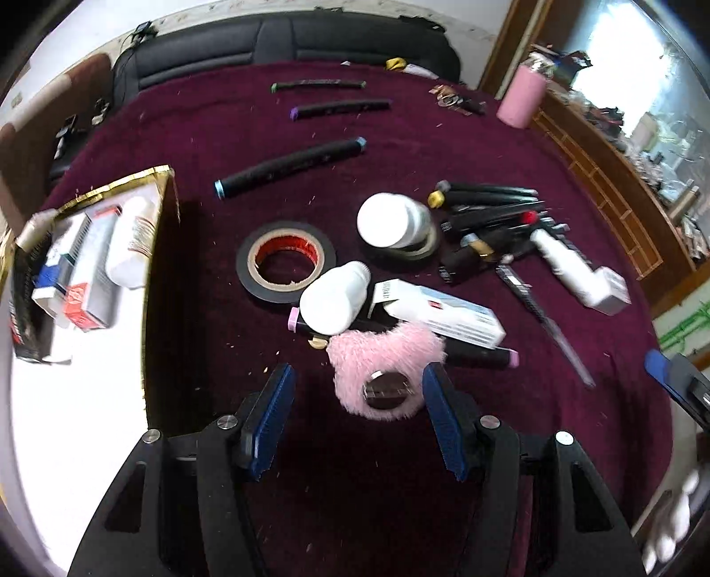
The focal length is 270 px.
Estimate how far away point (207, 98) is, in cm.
28.0
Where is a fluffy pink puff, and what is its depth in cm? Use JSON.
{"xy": [386, 360], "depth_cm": 12.5}
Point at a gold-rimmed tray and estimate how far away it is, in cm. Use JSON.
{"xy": [153, 284], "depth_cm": 11.7}
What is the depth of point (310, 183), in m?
0.212
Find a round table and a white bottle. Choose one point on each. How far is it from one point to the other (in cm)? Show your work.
Round table: pixel (399, 510), depth ≈ 11.5 cm
White bottle: pixel (333, 299), depth ≈ 12.4 cm
Offset across the image ≈ 12.0 cm
Depth offset = 12.4 − 11.5 = 0.9 cm
Straight-line distance = √(offset across the image² + depth offset²) = √(12.0² + 0.9²) = 12.0 cm
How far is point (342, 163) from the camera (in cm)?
23.2
